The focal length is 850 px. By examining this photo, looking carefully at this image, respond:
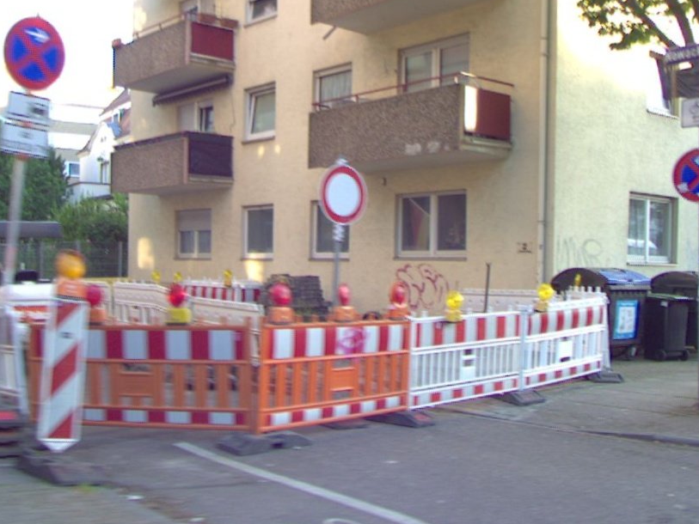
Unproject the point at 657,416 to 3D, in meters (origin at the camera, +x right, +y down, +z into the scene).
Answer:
(3.13, 1.53, 9.35)

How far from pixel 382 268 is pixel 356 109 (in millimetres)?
3270

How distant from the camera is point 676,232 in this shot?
58.1 feet

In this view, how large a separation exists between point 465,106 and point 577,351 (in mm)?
4590

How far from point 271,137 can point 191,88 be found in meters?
3.39

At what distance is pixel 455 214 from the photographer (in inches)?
726

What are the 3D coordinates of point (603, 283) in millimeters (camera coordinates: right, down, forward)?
(3452, 281, 12424)

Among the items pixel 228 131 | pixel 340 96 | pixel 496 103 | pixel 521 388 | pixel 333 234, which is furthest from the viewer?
pixel 228 131

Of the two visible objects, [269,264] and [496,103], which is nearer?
[496,103]

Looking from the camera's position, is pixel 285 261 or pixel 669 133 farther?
pixel 285 261

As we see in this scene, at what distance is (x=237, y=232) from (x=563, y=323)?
1121 cm

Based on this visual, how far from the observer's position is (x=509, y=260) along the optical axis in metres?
15.4

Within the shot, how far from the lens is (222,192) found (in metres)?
21.3

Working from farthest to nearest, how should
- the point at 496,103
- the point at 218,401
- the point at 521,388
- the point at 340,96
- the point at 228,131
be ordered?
1. the point at 228,131
2. the point at 340,96
3. the point at 496,103
4. the point at 521,388
5. the point at 218,401

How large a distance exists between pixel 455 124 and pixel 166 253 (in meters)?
11.3

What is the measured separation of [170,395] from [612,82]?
1005cm

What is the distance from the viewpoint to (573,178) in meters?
15.0

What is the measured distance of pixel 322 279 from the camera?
18.6 m

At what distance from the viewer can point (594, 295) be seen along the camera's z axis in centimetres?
1170

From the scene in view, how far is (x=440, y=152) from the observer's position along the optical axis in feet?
50.6

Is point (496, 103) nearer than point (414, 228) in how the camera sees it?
Yes

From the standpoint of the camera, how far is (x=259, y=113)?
2070 cm

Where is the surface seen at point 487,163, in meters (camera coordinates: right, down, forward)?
(2.41, -1.69, 15.68)
